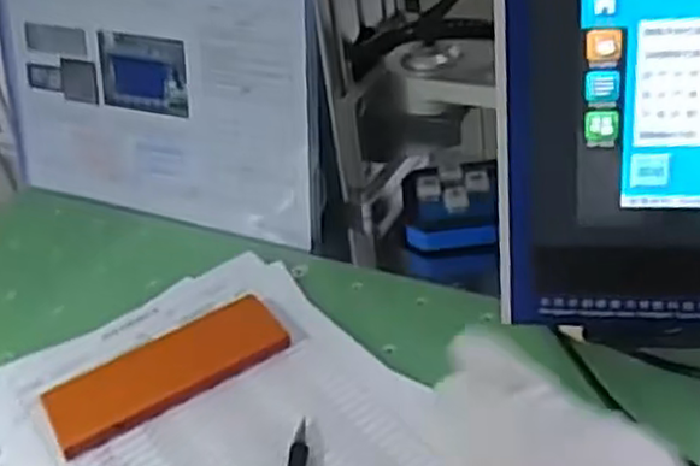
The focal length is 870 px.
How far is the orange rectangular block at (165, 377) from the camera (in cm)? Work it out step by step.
Opposite edges: (51, 428), (275, 317)
Physical size ≈ 16.3 cm
Size in pixels = sqrt((275 - 51)^2 + (428 - 317)^2) = 250 px
Distance from the camera = focal length * physical size / size in pixels = 870 * 16.3 / 250 = 56.7 cm
